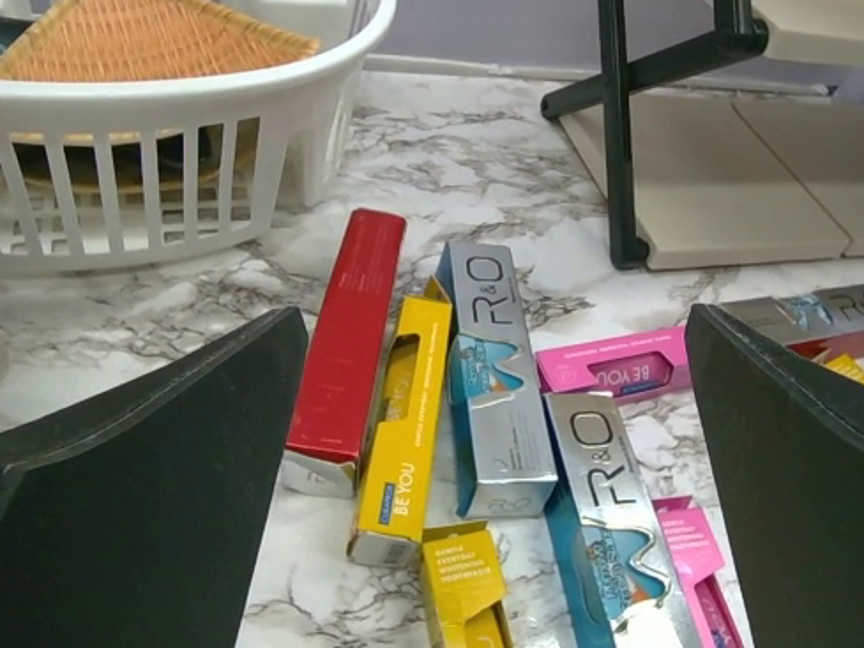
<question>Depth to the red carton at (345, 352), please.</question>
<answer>It's 39.9 centimeters away.</answer>
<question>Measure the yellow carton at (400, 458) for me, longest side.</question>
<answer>16.0 centimeters.</answer>
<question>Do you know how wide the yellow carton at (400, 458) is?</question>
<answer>Roughly 3.2 centimeters.</answer>
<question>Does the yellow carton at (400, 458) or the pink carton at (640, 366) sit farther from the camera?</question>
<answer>Farther: the pink carton</answer>
